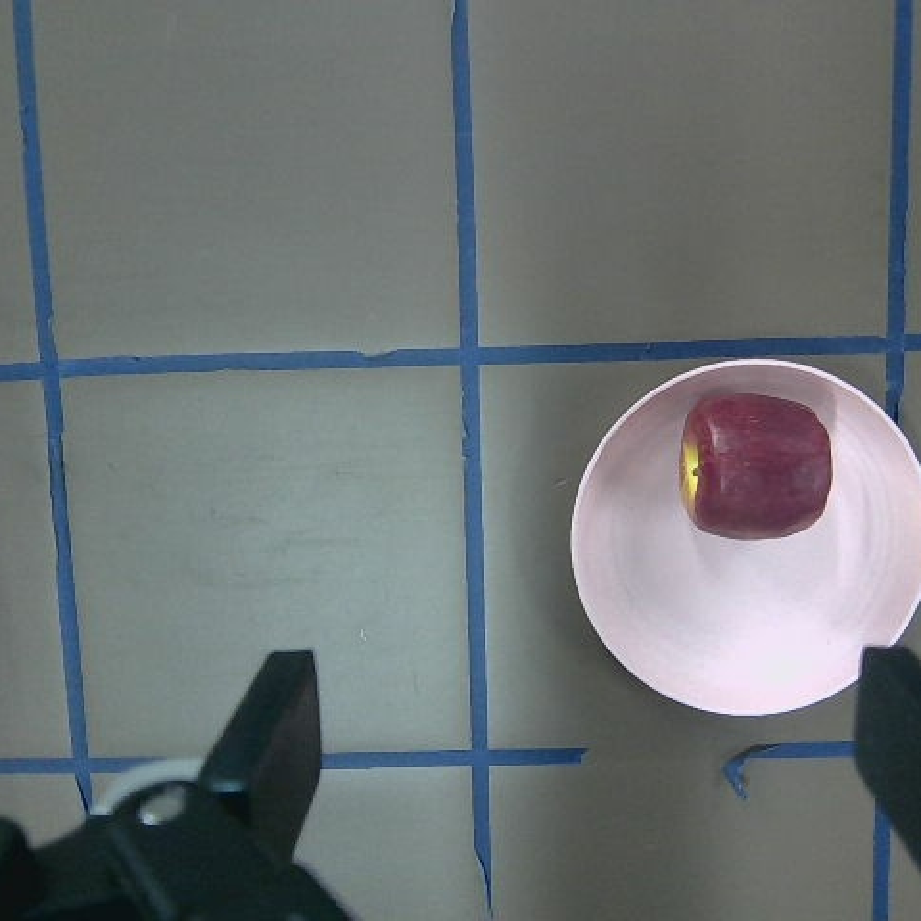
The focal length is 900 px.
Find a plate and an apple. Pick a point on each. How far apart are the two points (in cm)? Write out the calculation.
Plate: pixel (735, 636), depth ≈ 51.3 cm
Apple: pixel (758, 467), depth ≈ 43.0 cm
Offset across the image ≈ 9.8 cm
Depth offset = 51.3 − 43.0 = 8.3 cm
Distance = √(offset across the image² + depth offset²) = √(9.8² + 8.3²) = 12.8 cm
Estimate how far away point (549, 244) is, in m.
0.497
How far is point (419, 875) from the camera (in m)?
0.539
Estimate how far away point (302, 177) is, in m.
0.493
